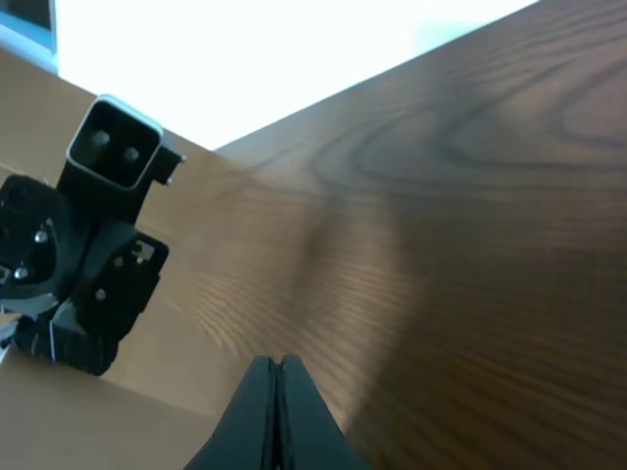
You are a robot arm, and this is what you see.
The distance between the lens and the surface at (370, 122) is 44 cm.
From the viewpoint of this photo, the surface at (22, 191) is 21 cm away.
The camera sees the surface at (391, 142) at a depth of 40 cm.
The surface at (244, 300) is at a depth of 53 cm.
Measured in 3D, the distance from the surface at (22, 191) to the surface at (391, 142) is 30 cm.
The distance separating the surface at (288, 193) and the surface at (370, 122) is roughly 15 cm.
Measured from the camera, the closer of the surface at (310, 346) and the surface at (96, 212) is the surface at (96, 212).
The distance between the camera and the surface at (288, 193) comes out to 54 cm.
